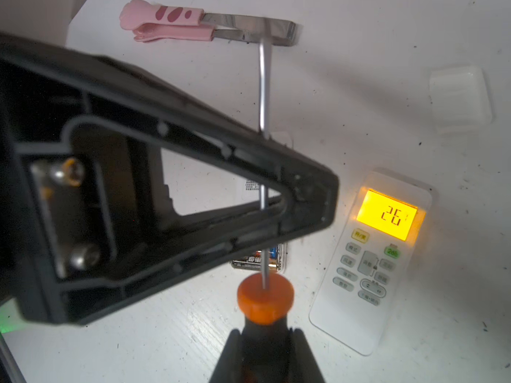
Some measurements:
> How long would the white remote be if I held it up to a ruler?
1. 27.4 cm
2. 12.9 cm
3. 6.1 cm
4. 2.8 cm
2. 12.9 cm
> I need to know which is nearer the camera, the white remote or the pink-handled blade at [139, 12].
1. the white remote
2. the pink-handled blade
1. the white remote
